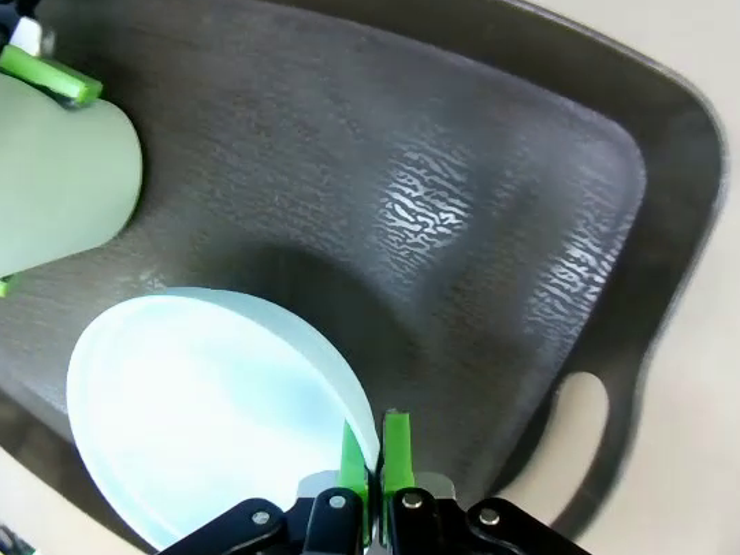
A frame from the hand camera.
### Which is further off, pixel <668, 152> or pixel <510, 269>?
pixel <510, 269>

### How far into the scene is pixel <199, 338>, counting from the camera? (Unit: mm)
158

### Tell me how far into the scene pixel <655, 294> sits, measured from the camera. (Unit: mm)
142

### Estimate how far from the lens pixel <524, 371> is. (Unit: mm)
176

